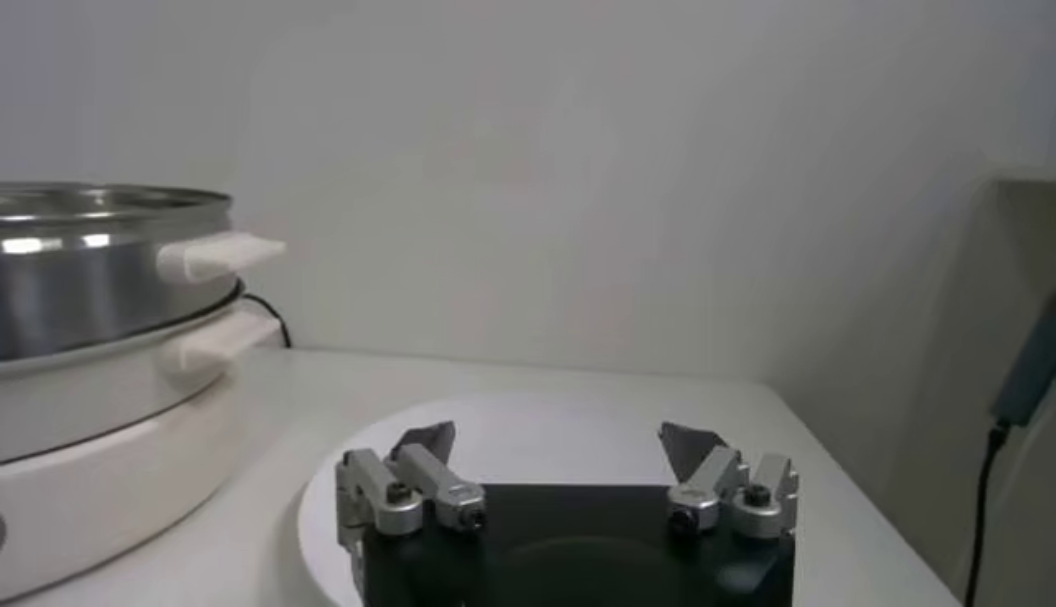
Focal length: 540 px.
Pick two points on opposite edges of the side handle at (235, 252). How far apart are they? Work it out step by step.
True span ≈ 9.3 cm
Endpoints: (157, 269), (285, 242)
Apparent span = √((285 - 157)² + (269 - 242)²) = 131 px
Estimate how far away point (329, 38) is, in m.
0.616
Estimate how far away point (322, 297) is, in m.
0.699
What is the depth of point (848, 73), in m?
0.585
